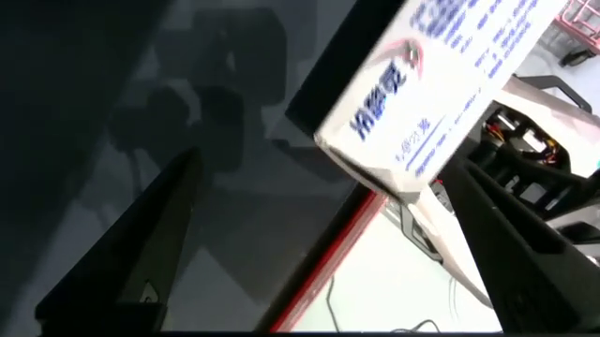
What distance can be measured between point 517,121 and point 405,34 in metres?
0.91

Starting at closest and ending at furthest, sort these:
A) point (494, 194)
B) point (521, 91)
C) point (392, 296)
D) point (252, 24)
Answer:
1. point (494, 194)
2. point (252, 24)
3. point (521, 91)
4. point (392, 296)

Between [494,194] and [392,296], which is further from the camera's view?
[392,296]

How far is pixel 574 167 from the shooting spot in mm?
778

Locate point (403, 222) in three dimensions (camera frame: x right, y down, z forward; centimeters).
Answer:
(30.2, 13.8, 88.3)

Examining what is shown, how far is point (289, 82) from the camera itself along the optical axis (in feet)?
0.52

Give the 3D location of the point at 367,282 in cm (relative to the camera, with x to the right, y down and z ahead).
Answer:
(25.5, 39.5, 112.6)

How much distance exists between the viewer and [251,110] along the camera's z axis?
0.16 m

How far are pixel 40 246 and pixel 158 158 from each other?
0.299 ft

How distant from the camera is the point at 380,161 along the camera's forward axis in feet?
0.36

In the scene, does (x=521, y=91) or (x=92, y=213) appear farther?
(x=521, y=91)

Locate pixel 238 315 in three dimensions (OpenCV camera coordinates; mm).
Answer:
(-35, 84, 182)

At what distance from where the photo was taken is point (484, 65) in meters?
0.10

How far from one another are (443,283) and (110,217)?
1.21 m

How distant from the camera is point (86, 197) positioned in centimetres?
17.3

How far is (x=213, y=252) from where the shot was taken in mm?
176

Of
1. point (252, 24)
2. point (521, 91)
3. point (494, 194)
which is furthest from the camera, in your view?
point (521, 91)

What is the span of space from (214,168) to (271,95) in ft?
0.17

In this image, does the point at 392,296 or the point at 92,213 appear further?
the point at 392,296

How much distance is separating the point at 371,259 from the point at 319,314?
287 mm

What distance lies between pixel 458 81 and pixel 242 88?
10.2 centimetres

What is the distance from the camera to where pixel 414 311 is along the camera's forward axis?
1.15 m

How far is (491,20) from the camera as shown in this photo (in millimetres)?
100
